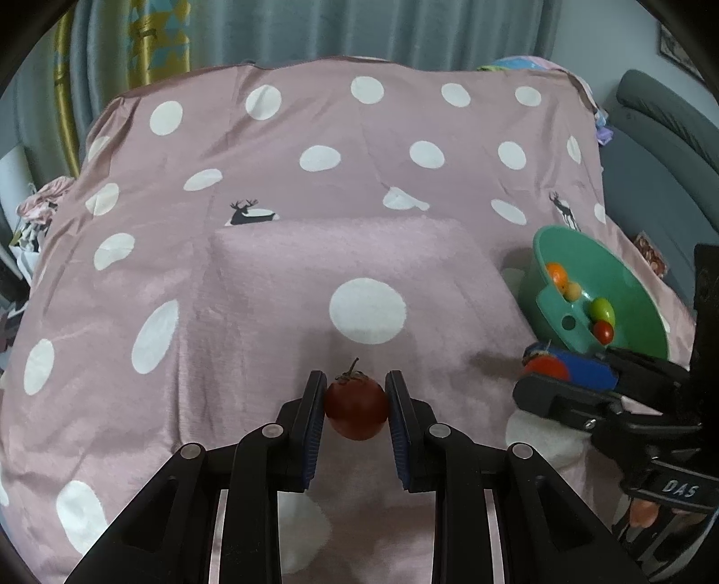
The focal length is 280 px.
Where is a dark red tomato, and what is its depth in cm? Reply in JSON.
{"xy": [357, 409], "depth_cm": 10.2}
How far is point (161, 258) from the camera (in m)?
0.252
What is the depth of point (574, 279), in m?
0.279
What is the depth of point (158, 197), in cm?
33.8
